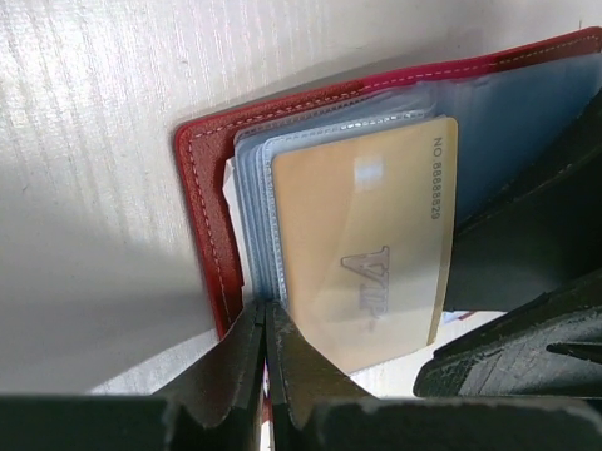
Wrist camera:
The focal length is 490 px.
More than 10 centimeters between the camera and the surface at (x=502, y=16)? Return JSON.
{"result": true}

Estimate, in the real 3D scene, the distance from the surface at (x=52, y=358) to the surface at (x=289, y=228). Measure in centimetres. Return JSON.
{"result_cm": 6.6}

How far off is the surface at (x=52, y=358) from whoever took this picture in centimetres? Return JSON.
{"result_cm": 10.9}

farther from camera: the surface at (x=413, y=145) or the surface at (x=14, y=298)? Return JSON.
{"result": "surface at (x=413, y=145)"}

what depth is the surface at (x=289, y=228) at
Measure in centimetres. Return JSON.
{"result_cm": 13.0}

